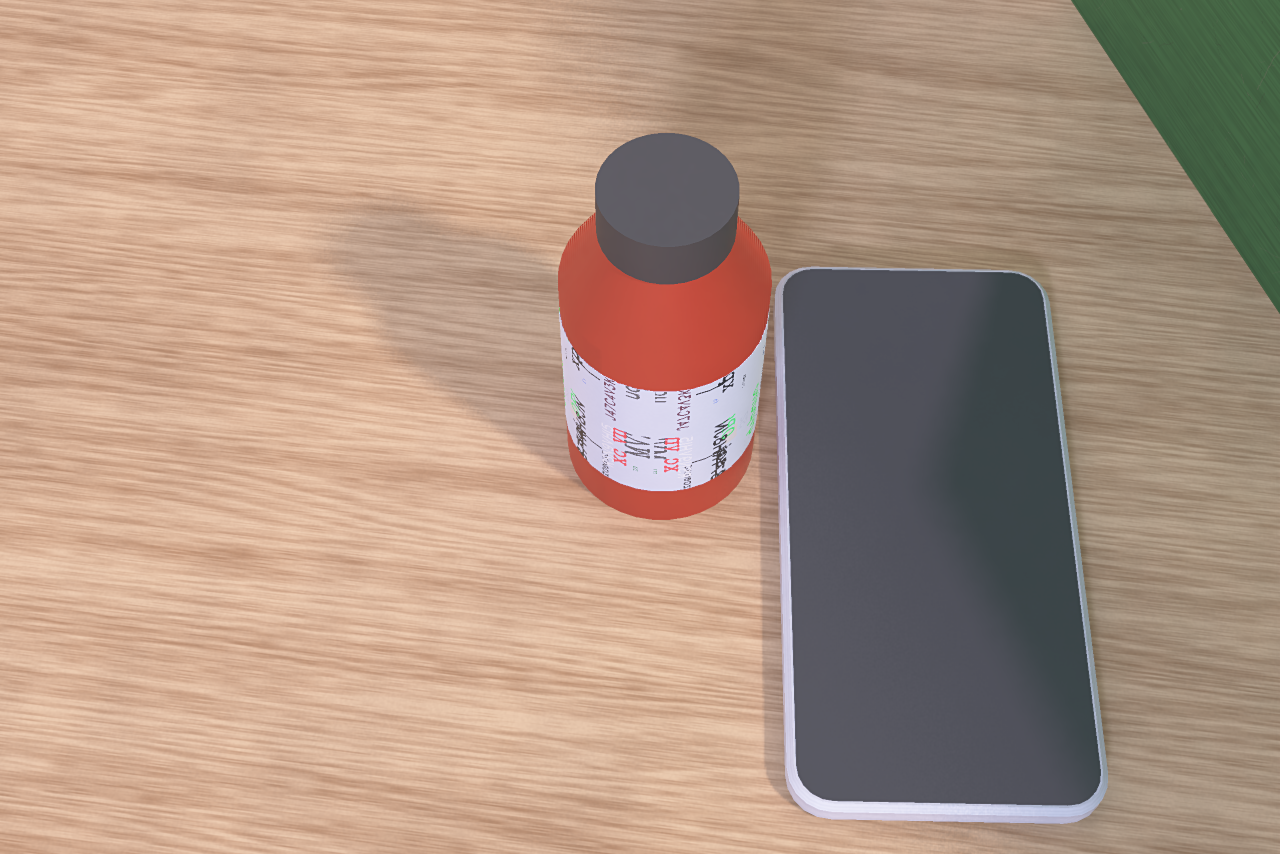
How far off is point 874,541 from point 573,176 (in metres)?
0.14

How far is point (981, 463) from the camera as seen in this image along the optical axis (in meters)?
0.43

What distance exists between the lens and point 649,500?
0.43 meters

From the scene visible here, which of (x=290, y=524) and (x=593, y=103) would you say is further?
(x=593, y=103)

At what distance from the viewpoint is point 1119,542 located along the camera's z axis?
1.417 feet

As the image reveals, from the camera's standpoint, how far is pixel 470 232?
0.48 meters

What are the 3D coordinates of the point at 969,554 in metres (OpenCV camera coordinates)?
(0.080, 0.031, 0.421)

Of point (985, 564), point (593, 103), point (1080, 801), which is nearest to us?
point (1080, 801)

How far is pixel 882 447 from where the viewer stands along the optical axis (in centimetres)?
43.6

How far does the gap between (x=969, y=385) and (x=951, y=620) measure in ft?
0.22

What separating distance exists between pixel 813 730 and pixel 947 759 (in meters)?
0.03

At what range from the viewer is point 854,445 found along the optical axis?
0.44 meters

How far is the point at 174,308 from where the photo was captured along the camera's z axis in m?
0.47

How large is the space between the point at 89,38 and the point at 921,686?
0.31 m

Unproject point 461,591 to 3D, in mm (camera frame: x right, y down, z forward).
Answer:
(-43, 40, 424)

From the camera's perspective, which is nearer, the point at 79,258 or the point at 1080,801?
the point at 1080,801

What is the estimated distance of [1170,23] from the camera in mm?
477
